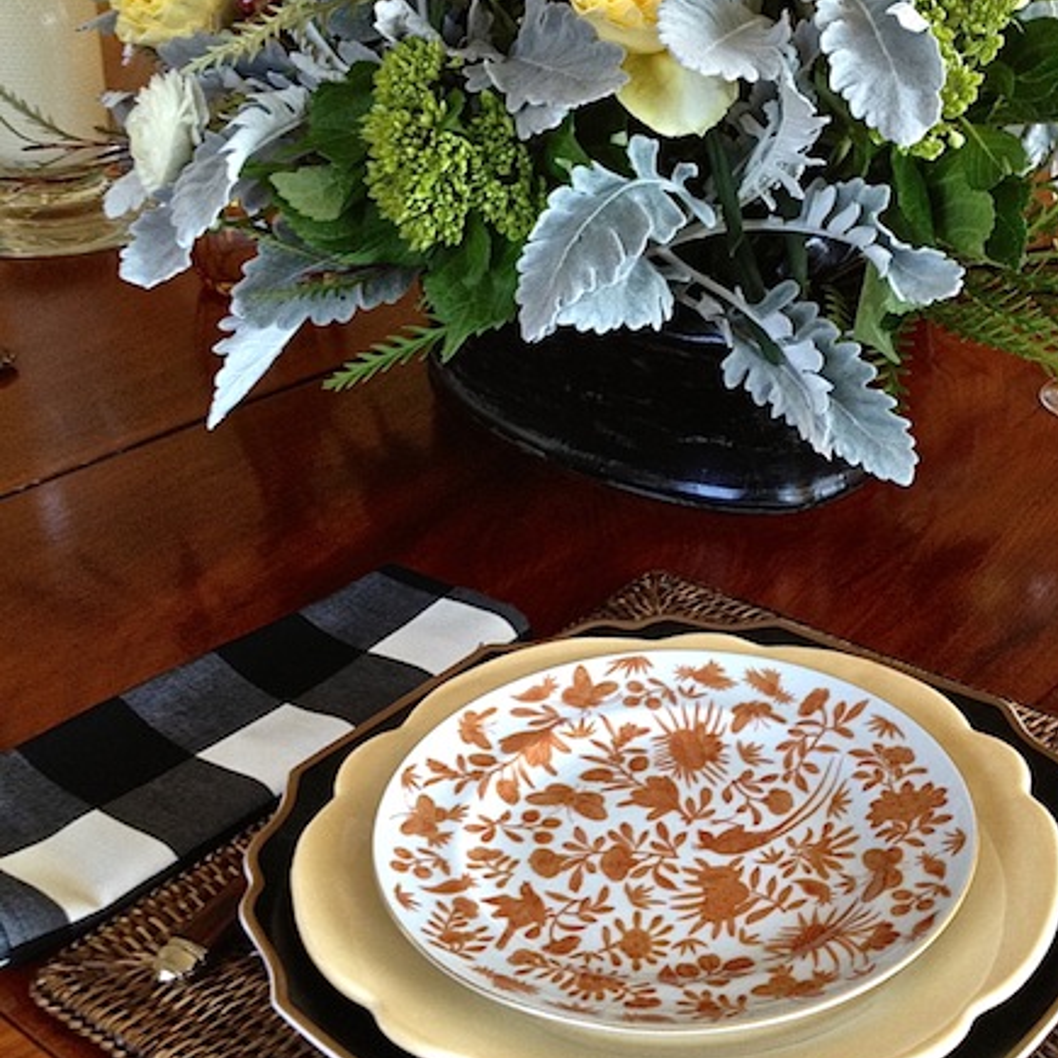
Q1. Guess how far the black ceramic vase is from the lens. I need it in meters.
A1. 1.48 m.

Q2. I want to know how far point <144, 964> is from point <735, 828>. I need it in meters.
A2. approx 0.25 m

Q3. For my depth test, please say which of point <735, 828> and point <679, 387> is the farther object.
A3. point <679, 387>

